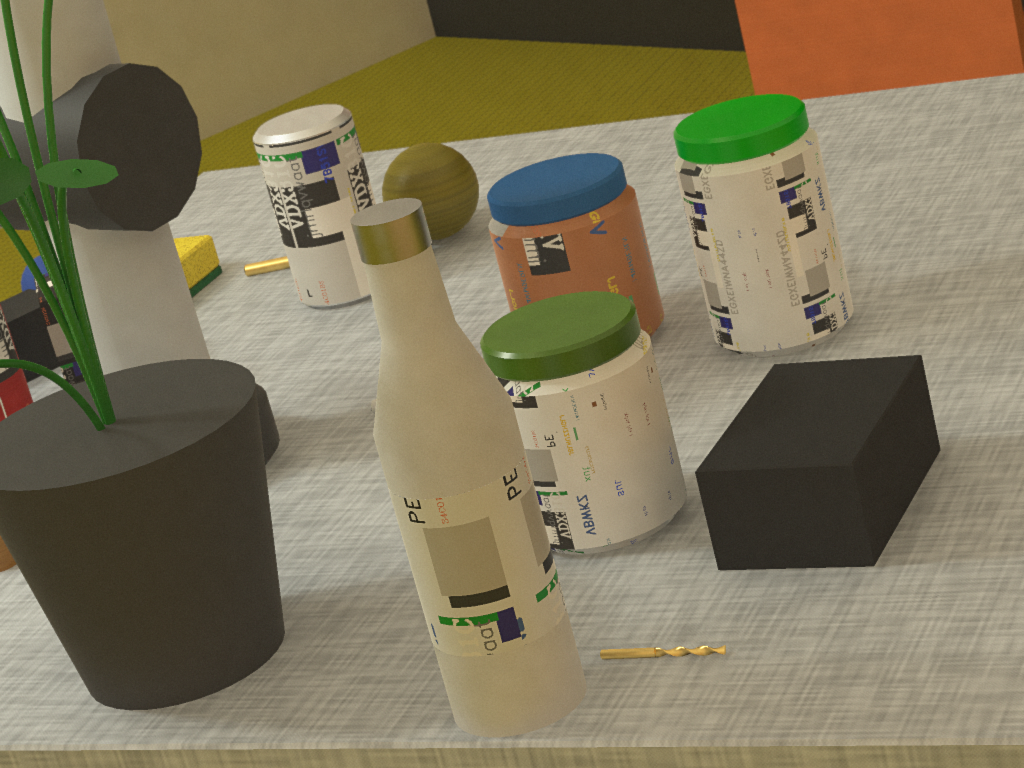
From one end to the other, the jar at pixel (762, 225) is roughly 0.15 metres.
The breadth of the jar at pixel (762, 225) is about 0.08 metres.
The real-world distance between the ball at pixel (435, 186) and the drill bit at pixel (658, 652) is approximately 0.66 metres.
